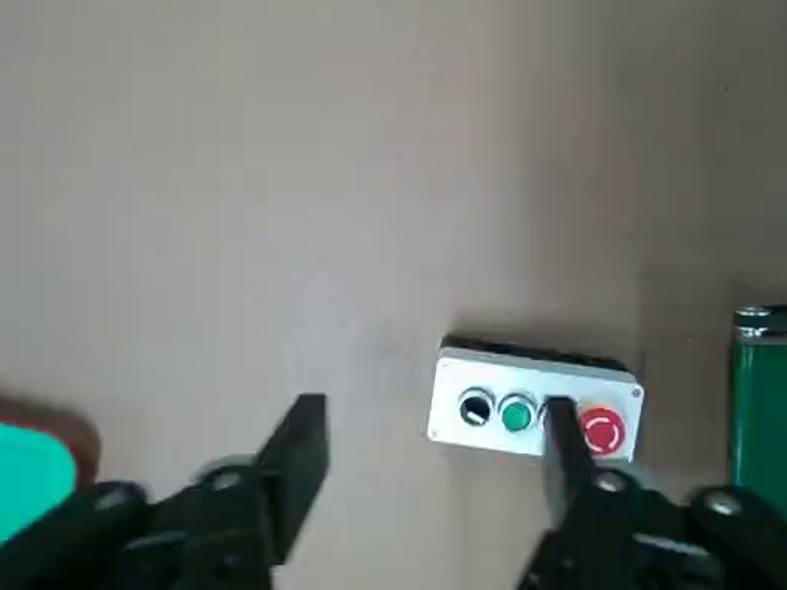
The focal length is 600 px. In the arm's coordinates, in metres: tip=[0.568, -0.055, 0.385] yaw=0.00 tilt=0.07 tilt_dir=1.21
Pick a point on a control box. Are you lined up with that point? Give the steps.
Control box: pixel (492, 388)
Spot straight below the gripper: (457, 257)
Offset right in the image ≈ 0.029 m
Offset up in the image ≈ -0.099 m
Image right, in the arm's axes = (cos(yaw), sin(yaw)) = (cos(0.00), sin(0.00)) = (1.000, 0.000)
Image up, in the arm's axes = (-sin(yaw), cos(yaw)) = (0.000, 1.000)
Move = offset right · image right + offset up · image up = 0.029 · (1.000, 0.000) + (-0.099) · (0.000, 1.000) = (0.029, -0.099) m
New position = tip + move = (0.568, -0.055) + (0.029, -0.099) = (0.597, -0.154) m
Length of the move = √(0.029² + (-0.099)²) = 0.103 m
Lined up (within 0.02 m)? 0.103 ≥ 0.02, so no
